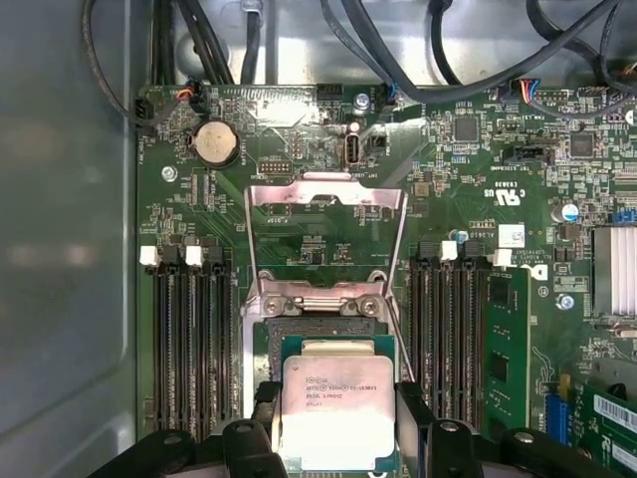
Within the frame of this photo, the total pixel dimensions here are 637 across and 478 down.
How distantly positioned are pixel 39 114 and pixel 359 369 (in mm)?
144

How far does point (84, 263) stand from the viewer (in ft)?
0.503

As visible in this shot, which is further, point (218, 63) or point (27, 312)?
point (218, 63)

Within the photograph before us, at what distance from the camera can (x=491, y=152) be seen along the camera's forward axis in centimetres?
19.4

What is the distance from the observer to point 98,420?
163 millimetres

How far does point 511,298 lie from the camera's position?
16.8 cm

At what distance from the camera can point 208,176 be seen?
7.61 inches

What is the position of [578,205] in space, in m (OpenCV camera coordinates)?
(0.130, -0.019, 0.194)

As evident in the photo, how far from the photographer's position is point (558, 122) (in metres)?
0.195

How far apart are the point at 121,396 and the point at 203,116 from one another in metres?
0.139

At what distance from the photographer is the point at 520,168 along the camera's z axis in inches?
7.65

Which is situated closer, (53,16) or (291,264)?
(53,16)

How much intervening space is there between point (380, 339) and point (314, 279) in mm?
46

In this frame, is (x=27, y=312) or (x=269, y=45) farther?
(x=269, y=45)

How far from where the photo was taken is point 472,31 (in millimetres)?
209

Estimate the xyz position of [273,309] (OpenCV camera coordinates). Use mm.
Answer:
(-20, 31, 187)

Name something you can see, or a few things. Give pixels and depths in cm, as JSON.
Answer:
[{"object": "raised cpu cover", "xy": [299, 192], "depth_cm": 14.8}]

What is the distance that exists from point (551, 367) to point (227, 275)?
16.6cm
